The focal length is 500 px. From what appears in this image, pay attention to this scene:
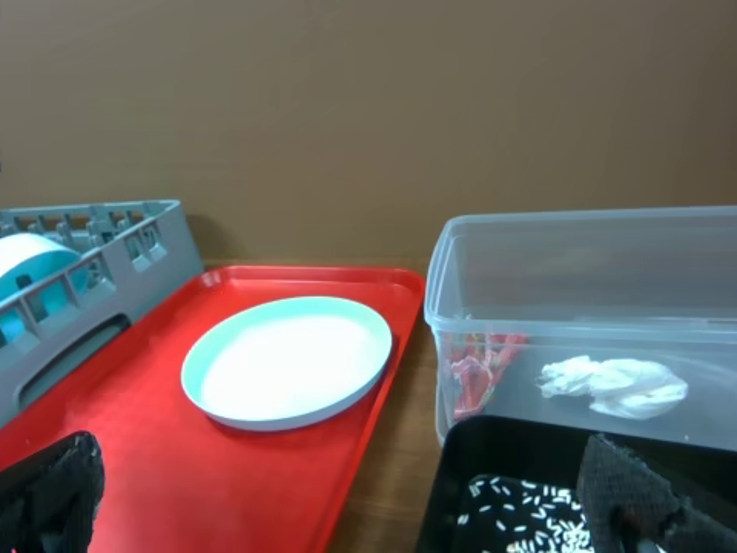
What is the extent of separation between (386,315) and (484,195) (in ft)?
0.601

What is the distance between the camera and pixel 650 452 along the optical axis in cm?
28.0

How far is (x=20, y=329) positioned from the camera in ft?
1.375

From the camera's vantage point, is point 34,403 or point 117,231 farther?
point 117,231

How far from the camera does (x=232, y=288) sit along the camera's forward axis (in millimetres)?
609

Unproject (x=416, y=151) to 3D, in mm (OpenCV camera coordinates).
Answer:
(53, -141, 564)

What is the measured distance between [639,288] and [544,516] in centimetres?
23.3

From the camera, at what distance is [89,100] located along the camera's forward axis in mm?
633

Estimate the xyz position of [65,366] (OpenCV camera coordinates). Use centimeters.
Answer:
(-28.9, 8.6, 45.6)

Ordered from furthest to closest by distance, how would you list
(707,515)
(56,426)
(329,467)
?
1. (56,426)
2. (329,467)
3. (707,515)

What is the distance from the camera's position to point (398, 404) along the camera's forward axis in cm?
38.9

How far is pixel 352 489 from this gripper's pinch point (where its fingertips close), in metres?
0.248

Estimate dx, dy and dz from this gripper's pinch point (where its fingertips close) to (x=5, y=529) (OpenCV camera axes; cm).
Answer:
(-4.4, 0.0, -3.0)

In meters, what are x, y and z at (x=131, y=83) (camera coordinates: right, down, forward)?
(-0.300, -0.243, 0.609)

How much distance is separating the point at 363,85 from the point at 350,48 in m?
0.040

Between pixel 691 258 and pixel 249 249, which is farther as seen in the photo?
pixel 249 249

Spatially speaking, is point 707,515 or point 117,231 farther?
point 117,231

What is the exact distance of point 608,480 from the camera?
8.8 cm

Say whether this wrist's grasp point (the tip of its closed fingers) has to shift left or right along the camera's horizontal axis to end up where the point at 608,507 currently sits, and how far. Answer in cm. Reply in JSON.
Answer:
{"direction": "right", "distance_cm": 4.7}

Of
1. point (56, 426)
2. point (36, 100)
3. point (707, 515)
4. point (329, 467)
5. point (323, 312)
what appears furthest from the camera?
point (36, 100)

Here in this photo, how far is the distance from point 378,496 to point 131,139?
56.3 cm

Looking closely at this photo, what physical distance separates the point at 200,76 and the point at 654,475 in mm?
624

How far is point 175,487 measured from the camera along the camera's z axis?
33.4 cm

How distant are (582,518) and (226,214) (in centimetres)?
53.7

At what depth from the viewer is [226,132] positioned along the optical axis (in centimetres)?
60.8

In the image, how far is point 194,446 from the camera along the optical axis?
0.367m

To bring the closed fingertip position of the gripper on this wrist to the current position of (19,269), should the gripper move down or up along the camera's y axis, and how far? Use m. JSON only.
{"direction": "up", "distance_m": 0.041}
